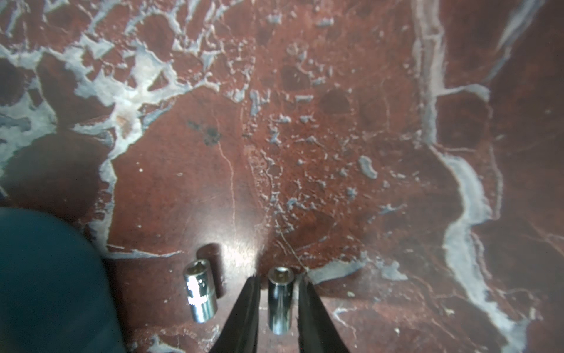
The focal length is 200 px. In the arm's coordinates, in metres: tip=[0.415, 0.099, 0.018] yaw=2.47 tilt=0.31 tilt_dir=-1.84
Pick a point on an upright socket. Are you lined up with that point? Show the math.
Upright socket: pixel (280, 302)
Spot straight below the gripper: (278, 286)
Error right in the picture ≈ 0.001 m
Error up in the picture ≈ -0.002 m
Picture right, in the arm's axes = (cos(yaw), sin(yaw)) = (cos(2.47), sin(2.47)) = (-0.783, 0.622)
Picture up, in the arm's axes = (-sin(yaw), cos(yaw)) = (-0.622, -0.783)
Move = error right · picture right + error up · picture up = 0.001 · (-0.783, 0.622) + (-0.002) · (-0.622, -0.783) = (0.000, 0.002) m
Target = tip + move = (0.415, 0.099) + (0.000, 0.002) = (0.415, 0.101) m
Length of the move = √(0.000² + 0.002²) = 0.002 m
Lined up (within 0.02 m)? 0.002 < 0.02, so yes
